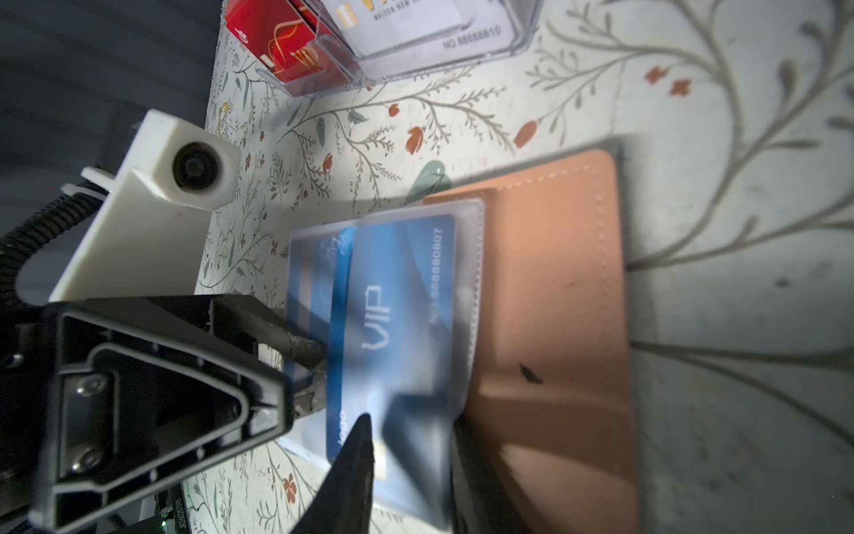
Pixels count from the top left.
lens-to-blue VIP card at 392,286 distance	9.9 cm
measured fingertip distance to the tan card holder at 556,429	4.4 cm
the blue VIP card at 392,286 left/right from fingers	left 0.5 cm
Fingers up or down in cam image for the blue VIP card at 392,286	up
